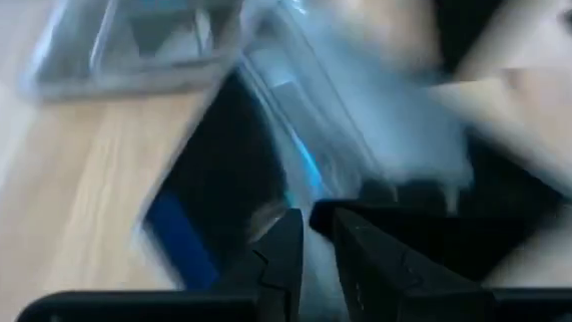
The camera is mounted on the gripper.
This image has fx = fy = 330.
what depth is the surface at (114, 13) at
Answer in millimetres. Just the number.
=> 288
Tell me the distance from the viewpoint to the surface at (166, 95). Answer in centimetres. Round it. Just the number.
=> 24
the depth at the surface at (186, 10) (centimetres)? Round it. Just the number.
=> 29
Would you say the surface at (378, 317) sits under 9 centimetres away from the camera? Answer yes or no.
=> yes
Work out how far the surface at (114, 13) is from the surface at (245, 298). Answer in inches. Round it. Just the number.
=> 13
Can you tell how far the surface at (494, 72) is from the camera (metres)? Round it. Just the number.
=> 0.25
